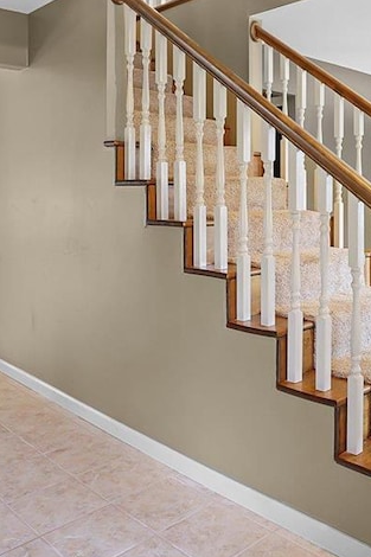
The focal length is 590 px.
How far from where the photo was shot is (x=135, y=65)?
13.1 feet

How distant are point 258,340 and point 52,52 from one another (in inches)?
86.2

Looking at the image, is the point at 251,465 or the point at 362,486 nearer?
the point at 362,486

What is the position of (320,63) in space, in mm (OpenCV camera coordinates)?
(1112, -1780, 4573)

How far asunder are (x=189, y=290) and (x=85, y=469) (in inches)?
37.7

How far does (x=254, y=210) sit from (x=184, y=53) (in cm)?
92

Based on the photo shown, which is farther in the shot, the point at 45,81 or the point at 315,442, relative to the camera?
the point at 45,81

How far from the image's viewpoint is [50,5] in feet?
11.3

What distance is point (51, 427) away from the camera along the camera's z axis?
11.2 feet

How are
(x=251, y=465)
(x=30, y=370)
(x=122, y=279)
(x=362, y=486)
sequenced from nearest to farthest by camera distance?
(x=362, y=486)
(x=251, y=465)
(x=122, y=279)
(x=30, y=370)

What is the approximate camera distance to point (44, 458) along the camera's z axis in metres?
3.06

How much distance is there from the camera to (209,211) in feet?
9.43

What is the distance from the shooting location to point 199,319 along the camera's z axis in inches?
103

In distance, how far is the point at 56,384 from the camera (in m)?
3.71

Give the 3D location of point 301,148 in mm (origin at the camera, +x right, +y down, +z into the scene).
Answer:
(437, -489, 2136)

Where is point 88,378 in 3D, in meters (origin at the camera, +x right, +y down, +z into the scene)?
(-0.51, 0.52, 3.41)

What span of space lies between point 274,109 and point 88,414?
79.6 inches

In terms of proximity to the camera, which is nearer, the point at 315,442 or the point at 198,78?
the point at 315,442

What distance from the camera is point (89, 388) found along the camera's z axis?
3411mm

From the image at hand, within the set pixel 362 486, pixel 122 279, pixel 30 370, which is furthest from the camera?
pixel 30 370

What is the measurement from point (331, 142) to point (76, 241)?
2343 mm

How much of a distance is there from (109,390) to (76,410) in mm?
384

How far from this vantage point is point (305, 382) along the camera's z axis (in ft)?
7.37
